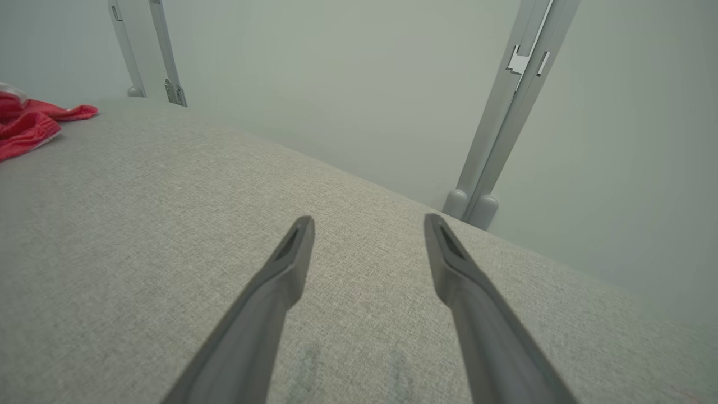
Please tell me whether pixel (169, 99) or pixel (435, 19) is farther from the camera.
Pixel (169, 99).

What's the depth of pixel (594, 15) in this frame? A rough figure will do. Don't use digits.
Thirty-five centimetres.

Checking: how far is pixel (594, 15) from pixel (147, 380)? A rough figure will do. Don't use digits.
Fifty-eight centimetres.

For the log: distance between pixel (169, 99) and pixel (566, 204)? A rough figure will do. Don't use digits.
One hundred fifteen centimetres.

I need the actual distance from pixel (521, 298) to pixel (435, 19), not the on-screen one. A rough figure will do. Don't use digits.
Forty-four centimetres.

pixel (566, 204) or pixel (147, 380) nearer to camera
Pixel (147, 380).

